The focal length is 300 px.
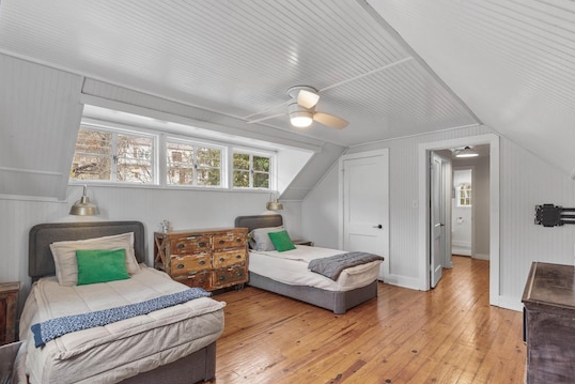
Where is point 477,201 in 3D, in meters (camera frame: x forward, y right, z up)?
(7.07, 4.51, -0.23)

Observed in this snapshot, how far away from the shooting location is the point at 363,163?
5.22 meters

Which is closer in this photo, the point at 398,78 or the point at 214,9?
the point at 214,9

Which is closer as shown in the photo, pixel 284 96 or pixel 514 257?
pixel 284 96

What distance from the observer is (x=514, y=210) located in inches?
145

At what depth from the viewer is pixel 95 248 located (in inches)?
125

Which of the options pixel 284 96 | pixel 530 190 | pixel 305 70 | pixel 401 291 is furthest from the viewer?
pixel 401 291

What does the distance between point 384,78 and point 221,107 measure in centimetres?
181

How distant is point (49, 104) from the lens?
102 inches

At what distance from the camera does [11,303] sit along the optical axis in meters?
2.62

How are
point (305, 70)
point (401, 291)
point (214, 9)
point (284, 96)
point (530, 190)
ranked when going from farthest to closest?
point (401, 291) → point (530, 190) → point (284, 96) → point (305, 70) → point (214, 9)

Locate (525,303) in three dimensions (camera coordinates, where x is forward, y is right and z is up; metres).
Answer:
(1.57, 1.26, -0.59)

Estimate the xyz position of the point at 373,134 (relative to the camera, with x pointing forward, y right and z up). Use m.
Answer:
(4.57, 1.31, 0.88)

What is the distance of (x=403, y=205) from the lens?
4679 millimetres

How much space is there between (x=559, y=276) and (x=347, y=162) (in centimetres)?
368

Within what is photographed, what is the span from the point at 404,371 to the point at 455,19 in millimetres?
2430

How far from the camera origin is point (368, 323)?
3267mm

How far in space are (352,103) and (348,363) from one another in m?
2.51

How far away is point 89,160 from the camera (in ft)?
11.8

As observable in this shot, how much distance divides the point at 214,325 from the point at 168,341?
34 cm

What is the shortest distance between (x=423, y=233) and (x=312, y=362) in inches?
109

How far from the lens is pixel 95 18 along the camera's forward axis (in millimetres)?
1785

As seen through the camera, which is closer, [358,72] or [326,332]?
[358,72]
